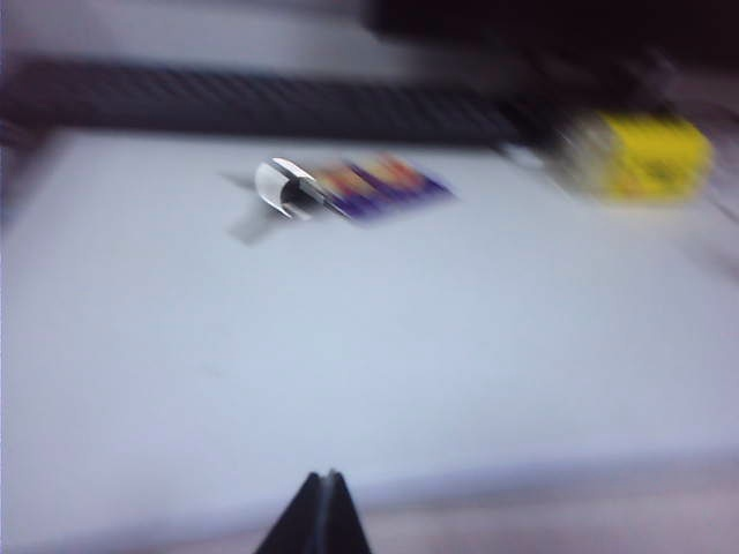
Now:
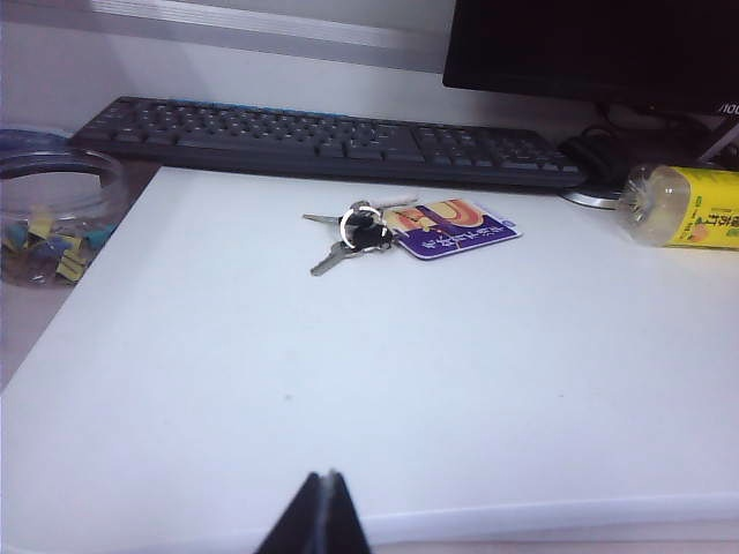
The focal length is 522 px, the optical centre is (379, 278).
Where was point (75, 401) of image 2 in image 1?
out of view
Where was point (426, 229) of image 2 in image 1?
[361, 190]
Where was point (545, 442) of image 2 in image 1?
[480, 398]
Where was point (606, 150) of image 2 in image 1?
[540, 105]
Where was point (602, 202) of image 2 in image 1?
[536, 158]
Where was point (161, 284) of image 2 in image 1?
[74, 260]
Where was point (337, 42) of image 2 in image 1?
out of view
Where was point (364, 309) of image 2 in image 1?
[297, 276]
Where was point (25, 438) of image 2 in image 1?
out of view
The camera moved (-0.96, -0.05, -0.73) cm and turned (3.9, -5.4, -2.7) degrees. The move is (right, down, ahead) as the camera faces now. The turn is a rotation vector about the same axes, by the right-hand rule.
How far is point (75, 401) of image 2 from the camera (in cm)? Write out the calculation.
In image 1: out of view, so can't triangulate
Depth by eye ≈ 22.6 cm
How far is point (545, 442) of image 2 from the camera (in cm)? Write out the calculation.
In image 1: (480, 398)
Lens distortion: small
Without the rotation = (480, 398) rotated by (-3.9, 5.4, 2.7) degrees = (528, 445)
Shift in x = 528 - 545 = -17 px
Pixels from centre = 528 - 379 = 149 px
Depth = (focal length * move right - pixels from centre * move ahead) / shift = (522 * (-0.96) - 149 * (-0.73)) / (-17) = (-501.12 - (-108.77)) / (-17) = -392.35 / (-17) = 23.1 cm
